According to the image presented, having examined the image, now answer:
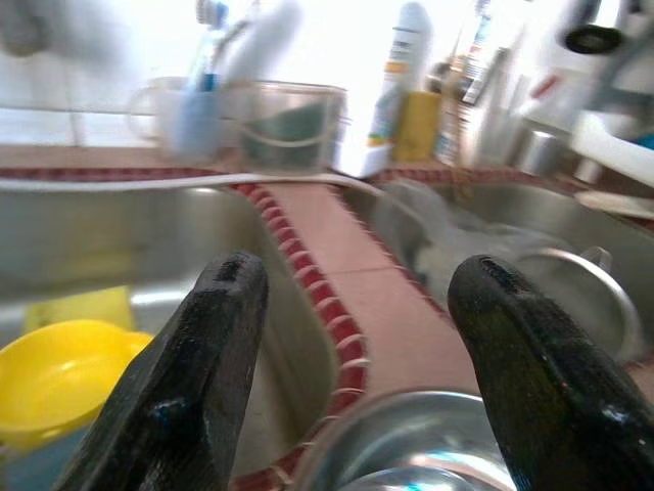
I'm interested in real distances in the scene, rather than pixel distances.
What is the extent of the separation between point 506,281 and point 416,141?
0.509m

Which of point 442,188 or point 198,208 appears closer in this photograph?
point 198,208

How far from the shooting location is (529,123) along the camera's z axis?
0.619 meters

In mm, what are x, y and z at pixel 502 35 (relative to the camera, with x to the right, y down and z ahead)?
(210, -257, 507)

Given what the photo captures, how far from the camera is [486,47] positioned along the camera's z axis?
1.708 feet

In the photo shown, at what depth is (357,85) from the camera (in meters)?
0.442

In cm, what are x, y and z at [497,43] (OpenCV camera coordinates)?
(20.6, -24.9, 51.2)

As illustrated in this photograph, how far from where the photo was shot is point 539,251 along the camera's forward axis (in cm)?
53.8

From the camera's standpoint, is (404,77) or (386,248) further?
(404,77)

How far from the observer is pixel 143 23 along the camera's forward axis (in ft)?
1.331

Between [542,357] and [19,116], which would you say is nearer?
[542,357]

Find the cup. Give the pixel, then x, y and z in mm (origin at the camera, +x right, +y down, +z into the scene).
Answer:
(189,114), at (-141, -128, 408)

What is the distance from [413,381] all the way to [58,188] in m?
0.341

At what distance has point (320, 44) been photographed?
19.08 inches

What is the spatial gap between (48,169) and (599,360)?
1.473 feet

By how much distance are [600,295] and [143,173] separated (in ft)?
1.839

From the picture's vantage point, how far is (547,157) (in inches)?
24.43

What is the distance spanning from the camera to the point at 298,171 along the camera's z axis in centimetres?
43.0
